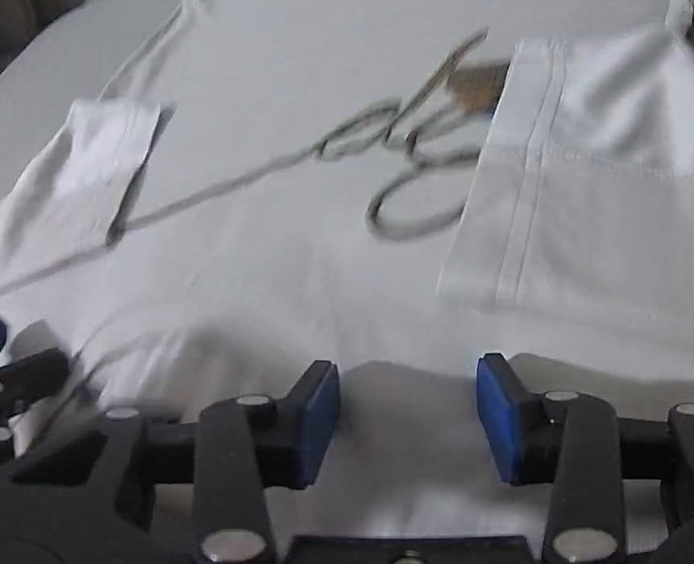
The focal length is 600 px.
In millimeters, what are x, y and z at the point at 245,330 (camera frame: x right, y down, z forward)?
(-37, 18, 214)

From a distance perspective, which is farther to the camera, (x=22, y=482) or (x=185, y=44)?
(x=185, y=44)

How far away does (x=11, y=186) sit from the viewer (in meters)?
0.40

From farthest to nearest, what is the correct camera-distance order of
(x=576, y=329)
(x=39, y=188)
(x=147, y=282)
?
1. (x=39, y=188)
2. (x=147, y=282)
3. (x=576, y=329)

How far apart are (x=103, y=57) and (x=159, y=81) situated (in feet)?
0.49

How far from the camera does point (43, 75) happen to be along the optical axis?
0.56 m

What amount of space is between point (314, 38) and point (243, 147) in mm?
110

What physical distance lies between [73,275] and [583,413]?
0.865ft

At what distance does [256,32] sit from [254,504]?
400 mm

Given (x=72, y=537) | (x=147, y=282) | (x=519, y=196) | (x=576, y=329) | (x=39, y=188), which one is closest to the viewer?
(x=72, y=537)

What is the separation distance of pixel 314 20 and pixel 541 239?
26.4 cm

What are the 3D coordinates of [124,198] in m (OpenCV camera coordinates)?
(-0.125, -0.044, 0.317)

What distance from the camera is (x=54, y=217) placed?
0.33 meters

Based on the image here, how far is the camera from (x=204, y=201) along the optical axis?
0.937ft

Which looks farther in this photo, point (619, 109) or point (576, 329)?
point (619, 109)

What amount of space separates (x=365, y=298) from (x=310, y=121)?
0.423 ft

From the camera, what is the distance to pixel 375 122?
0.28 metres

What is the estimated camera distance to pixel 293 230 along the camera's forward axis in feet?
0.81

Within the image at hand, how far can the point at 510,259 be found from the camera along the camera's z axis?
19.9 centimetres

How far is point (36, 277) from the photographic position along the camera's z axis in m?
0.30

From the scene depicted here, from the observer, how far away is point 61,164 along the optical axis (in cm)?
37.2

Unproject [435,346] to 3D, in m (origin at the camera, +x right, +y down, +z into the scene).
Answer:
(0.027, 0.020, 0.185)

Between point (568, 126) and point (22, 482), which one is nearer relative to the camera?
point (22, 482)
